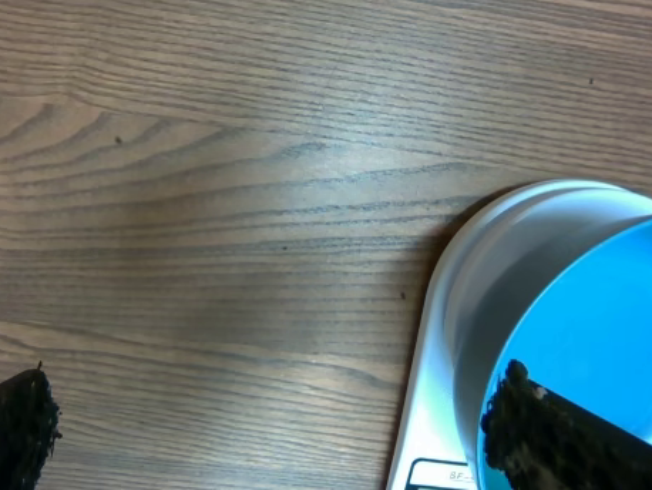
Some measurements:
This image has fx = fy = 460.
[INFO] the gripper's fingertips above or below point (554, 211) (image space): below
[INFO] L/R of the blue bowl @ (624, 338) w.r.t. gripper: right
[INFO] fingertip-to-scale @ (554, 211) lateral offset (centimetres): right 12.6
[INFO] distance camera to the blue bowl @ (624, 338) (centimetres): 22.9
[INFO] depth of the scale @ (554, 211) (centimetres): 21.1
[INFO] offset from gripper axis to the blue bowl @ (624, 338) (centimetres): right 17.2 and down 7.5
